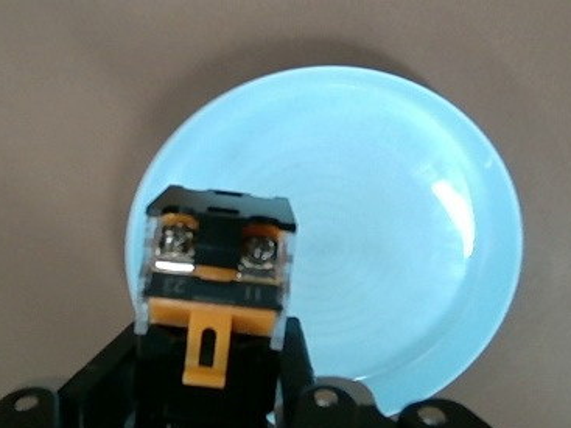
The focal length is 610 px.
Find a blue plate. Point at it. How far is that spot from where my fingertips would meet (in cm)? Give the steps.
Where the fingertips would meet: at (209, 371), depth: about 16.4 cm
Blue plate: at (400, 190), depth: about 29.0 cm
Ahead = object depth - fingertip depth = 29.0 - 16.4 = 12.6 cm
Right of the fingertips: about 8.4 cm
Down from the fingertips: about -4.0 cm
Total distance = sqrt(ahead^2 + right^2 + down^2) = sqrt(12.6^2 + 8.4^2 + (-4.0)^2) = 15.7 cm
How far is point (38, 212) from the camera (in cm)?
29.8
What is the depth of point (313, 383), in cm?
12.3
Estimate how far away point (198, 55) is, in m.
0.280
